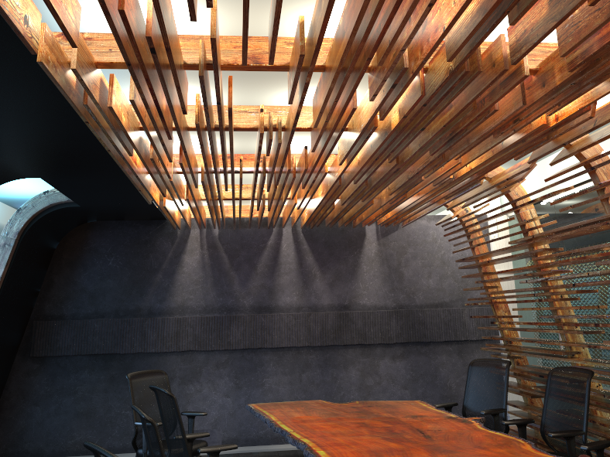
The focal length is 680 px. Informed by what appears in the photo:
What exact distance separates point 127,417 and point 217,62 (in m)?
7.34

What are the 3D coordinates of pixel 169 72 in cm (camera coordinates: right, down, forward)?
(-76, -86, 370)

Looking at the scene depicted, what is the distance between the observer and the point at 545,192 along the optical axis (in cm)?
879

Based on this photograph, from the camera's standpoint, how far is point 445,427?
229 inches

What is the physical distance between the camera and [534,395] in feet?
25.8

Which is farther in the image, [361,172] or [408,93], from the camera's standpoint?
[361,172]

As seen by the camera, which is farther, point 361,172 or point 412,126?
point 361,172

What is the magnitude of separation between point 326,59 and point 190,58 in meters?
0.78

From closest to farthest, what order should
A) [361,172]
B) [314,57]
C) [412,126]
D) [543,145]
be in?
[314,57], [412,126], [543,145], [361,172]

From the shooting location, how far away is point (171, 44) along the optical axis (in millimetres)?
3092

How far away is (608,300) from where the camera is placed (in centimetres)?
763

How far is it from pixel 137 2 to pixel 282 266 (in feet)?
23.7

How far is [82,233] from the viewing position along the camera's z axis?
9807mm

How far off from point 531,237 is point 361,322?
3930 mm

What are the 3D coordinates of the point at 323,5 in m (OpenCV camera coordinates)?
(0.08, -0.94, 2.78)

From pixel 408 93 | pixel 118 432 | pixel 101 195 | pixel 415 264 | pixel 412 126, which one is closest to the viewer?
pixel 408 93

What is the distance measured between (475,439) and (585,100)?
259cm

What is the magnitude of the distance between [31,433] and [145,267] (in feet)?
7.95

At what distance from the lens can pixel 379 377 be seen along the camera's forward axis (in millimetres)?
9960

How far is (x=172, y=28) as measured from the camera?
311 cm

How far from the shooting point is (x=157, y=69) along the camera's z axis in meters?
3.33

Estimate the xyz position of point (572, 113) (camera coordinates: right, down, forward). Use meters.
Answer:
(1.74, -0.74, 4.29)
